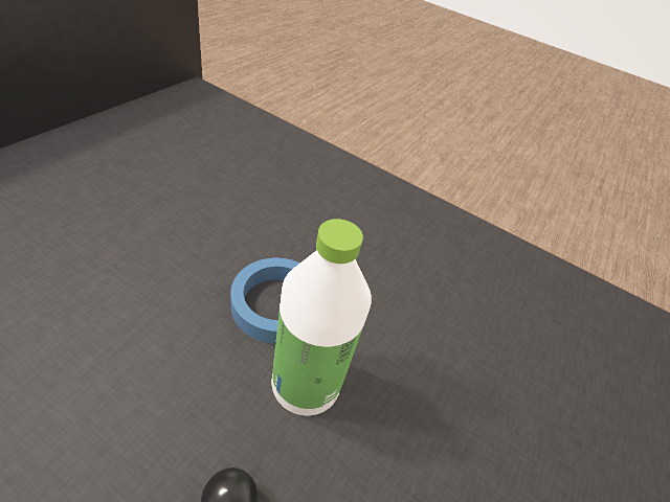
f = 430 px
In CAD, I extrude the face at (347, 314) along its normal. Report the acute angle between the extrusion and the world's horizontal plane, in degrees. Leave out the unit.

28

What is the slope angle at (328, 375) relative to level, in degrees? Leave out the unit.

90

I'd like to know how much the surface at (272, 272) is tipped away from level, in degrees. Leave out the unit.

89

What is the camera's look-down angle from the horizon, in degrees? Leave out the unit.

45

